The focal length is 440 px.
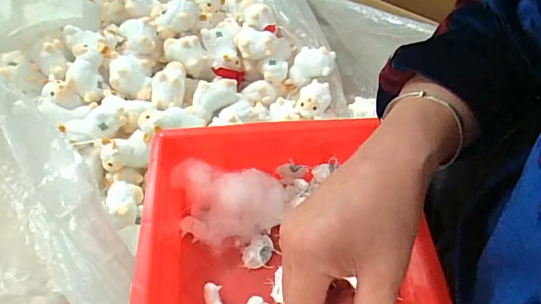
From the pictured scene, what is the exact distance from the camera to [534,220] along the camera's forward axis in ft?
0.90

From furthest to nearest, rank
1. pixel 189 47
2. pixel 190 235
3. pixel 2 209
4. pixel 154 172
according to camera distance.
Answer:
pixel 189 47, pixel 2 209, pixel 190 235, pixel 154 172

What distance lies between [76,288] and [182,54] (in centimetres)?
57.0

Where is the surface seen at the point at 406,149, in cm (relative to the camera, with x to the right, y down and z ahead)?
(8.7, -0.2, 28.7)

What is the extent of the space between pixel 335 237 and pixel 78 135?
68.1 centimetres

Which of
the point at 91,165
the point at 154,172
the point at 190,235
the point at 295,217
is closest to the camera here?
the point at 295,217

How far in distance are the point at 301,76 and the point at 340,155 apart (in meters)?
0.56

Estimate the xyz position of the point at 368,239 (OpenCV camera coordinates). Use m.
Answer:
(0.057, 0.051, 0.261)

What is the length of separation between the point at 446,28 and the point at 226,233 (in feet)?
0.92

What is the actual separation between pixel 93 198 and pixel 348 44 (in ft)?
2.29

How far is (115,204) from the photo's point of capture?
76.2 centimetres

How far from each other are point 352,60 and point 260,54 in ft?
0.73

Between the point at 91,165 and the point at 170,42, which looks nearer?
the point at 91,165

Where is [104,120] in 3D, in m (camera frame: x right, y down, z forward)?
(-0.309, -0.059, 0.804)

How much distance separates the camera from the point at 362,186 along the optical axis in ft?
0.89

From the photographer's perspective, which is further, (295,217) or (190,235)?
(190,235)

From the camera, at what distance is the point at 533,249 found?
274 millimetres

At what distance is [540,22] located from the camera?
337 mm

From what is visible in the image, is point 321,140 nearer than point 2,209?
Yes

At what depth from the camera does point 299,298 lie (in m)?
0.27

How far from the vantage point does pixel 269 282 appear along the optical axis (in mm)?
439

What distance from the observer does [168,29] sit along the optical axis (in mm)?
1003

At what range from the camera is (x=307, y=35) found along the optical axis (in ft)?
3.29
